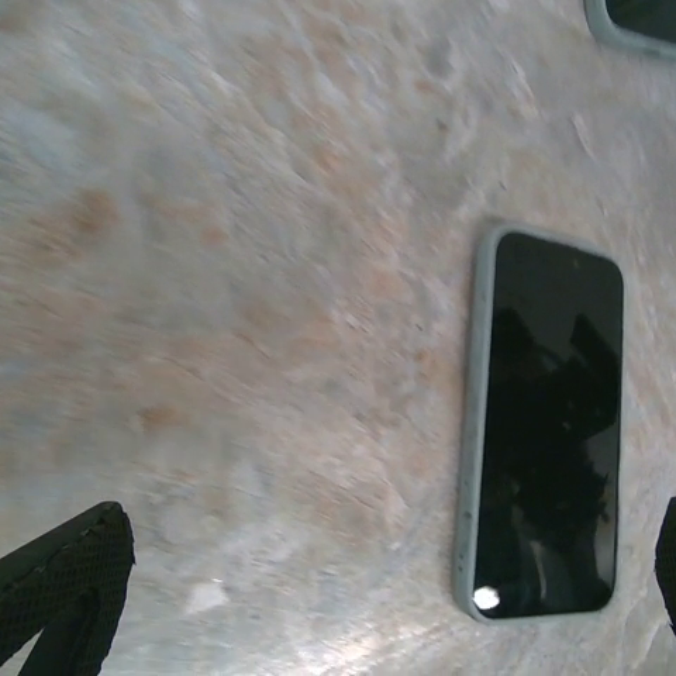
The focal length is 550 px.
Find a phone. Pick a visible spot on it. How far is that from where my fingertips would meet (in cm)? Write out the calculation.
Where the fingertips would meet: at (394, 530), depth ≈ 9.6 cm
Phone: at (540, 458), depth ≈ 21.2 cm
Ahead = object depth - fingertip depth = 21.2 - 9.6 = 11.6 cm
Right of the fingertips ≈ 5.7 cm
Down from the fingertips ≈ 1.2 cm
Total distance = sqrt(ahead^2 + right^2 + down^2) = sqrt(11.6^2 + 5.7^2 + 1.2^2) = 13.0 cm
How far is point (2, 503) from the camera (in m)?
0.14
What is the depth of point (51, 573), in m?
0.07
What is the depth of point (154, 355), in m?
0.16
